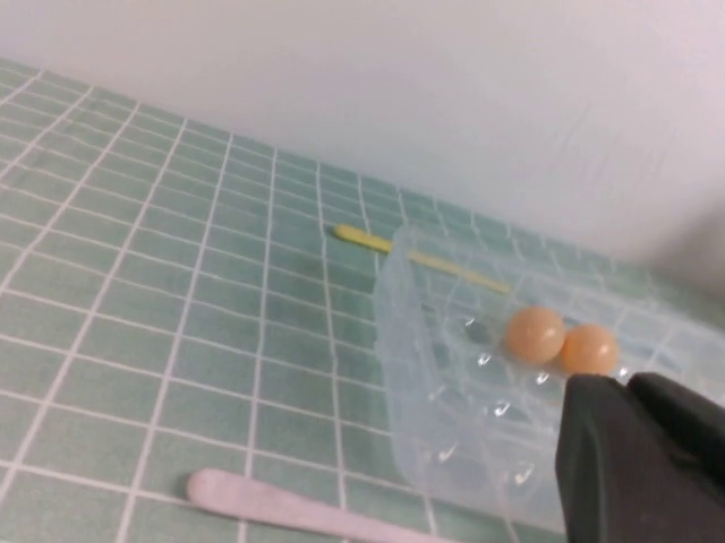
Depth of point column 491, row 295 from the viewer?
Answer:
551 mm
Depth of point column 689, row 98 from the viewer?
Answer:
760 mm
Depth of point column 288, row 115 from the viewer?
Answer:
738 mm
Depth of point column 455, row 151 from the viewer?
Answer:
770 mm
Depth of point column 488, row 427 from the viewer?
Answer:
331 mm
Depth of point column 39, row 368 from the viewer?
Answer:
338 mm
